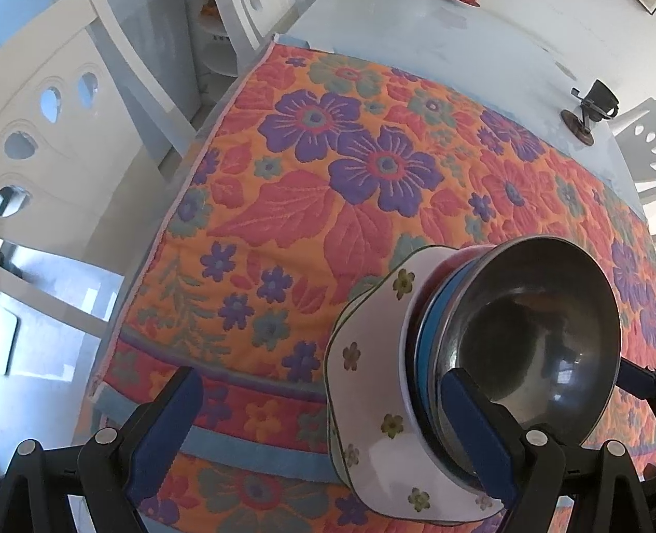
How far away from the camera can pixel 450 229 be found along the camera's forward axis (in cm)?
27.7

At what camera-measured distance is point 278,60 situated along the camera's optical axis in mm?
342

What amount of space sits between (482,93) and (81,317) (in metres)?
0.650

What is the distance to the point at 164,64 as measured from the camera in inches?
33.45

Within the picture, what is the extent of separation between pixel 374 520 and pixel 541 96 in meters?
0.711

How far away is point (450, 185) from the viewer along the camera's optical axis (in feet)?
0.978

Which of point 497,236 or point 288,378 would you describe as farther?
point 497,236

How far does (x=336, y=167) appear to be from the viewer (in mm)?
284

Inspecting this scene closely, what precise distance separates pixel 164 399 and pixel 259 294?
151 millimetres

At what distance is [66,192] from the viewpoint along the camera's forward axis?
0.284m

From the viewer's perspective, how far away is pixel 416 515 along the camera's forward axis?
0.145 m

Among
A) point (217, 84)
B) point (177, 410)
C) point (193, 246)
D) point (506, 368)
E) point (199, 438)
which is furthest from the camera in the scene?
point (217, 84)

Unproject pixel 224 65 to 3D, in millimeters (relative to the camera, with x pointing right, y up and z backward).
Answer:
(-360, 725, -933)

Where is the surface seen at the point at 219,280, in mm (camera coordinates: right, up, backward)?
(-82, -10, -230)

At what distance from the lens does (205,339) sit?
0.697 feet

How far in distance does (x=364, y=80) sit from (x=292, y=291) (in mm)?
285

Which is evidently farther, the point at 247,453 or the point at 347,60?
the point at 347,60

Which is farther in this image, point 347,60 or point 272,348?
point 347,60

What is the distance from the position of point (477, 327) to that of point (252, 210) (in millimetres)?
191

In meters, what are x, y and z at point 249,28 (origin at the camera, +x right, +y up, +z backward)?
(-0.117, 0.373, -0.384)

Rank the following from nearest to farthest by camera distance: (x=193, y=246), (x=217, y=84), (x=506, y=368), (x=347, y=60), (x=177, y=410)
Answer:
(x=177, y=410) → (x=506, y=368) → (x=193, y=246) → (x=347, y=60) → (x=217, y=84)

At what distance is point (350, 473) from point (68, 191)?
1.361 ft

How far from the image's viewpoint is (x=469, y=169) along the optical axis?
0.313 metres
